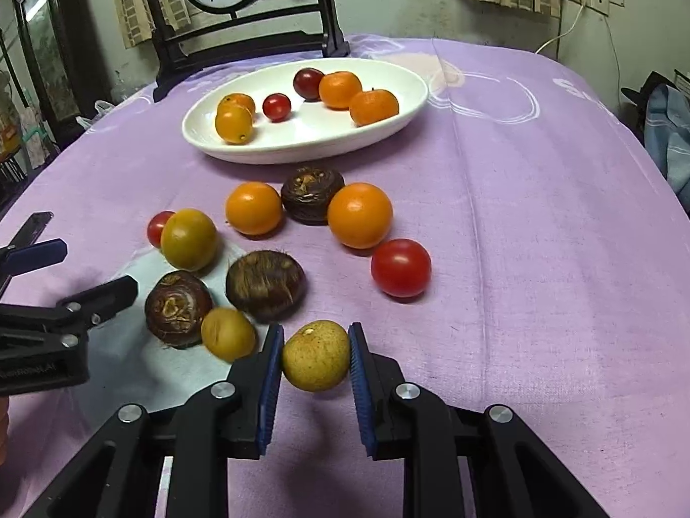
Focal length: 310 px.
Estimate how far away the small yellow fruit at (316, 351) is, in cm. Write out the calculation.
Physical span ≈ 2.6 cm
Edges: (316, 320), (316, 392)
Apparent span = 392 − 320 = 72 px
Depth = focal length × physical span ÷ apparent span = 310 × 2.6 ÷ 72 = 11.2 cm
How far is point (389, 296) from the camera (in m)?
0.160
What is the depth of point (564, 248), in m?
0.150
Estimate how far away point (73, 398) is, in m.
0.136
